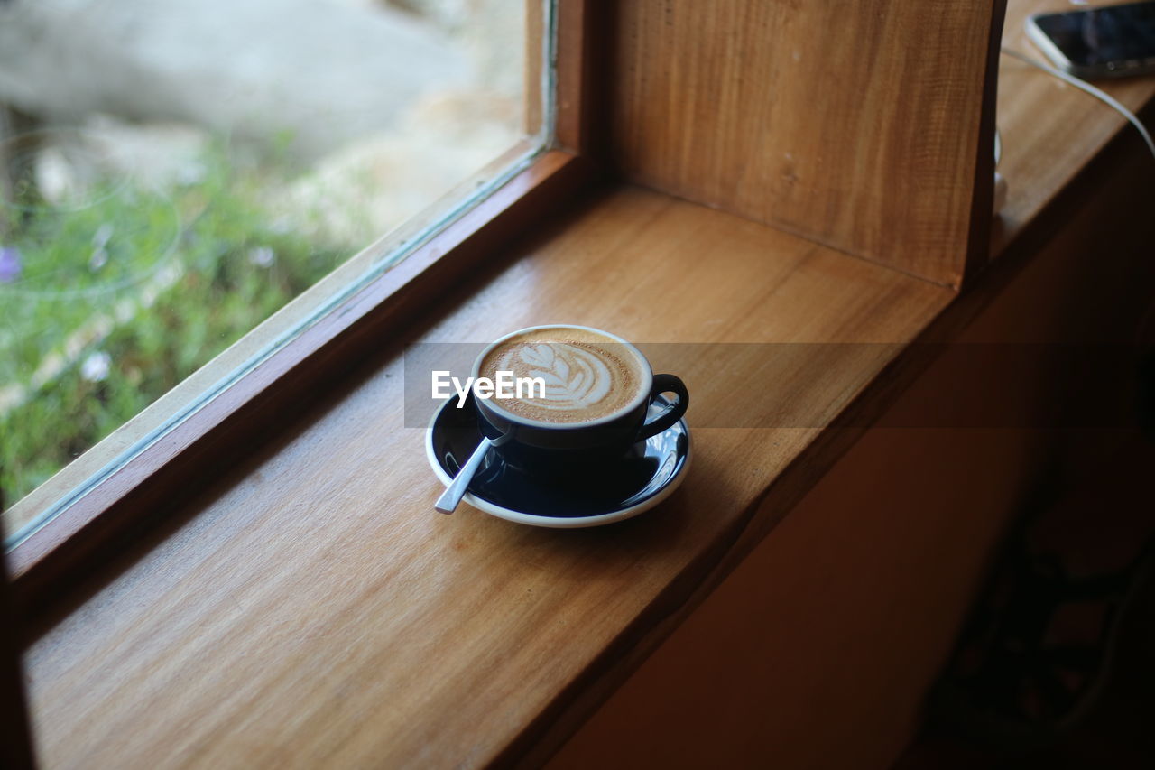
I'm checking: the navy blue coffee cup at column 589, row 432 further than 2000 mm from the camera? No.
How far off is the saucer at column 557, row 495 from the navy blue coffee cup at column 589, row 432? Report lengths in millimetres. Around 45 mm.
Where along the depth axis is the metal spoon at column 462, row 478, counting from the camera? Report lengths in millimetres. Around 830 mm.
For this image, is the saucer at column 557, row 495 less than 2000 mm away from the camera? Yes.
Compute the depth of the point at column 198, row 636 in camera coordinates. Report lengths in millimetres. Around 801 mm.
What's the depth of the point at column 600, row 565 in this frame? Report lengths in millimetres. Around 836 mm.
From this vantage point, how far off is the point at column 41, row 524? Report lengths in millimetres. Around 822 mm.
Estimate depth: the point at column 251, row 409. Report lengths in millimetres. Around 893 mm.
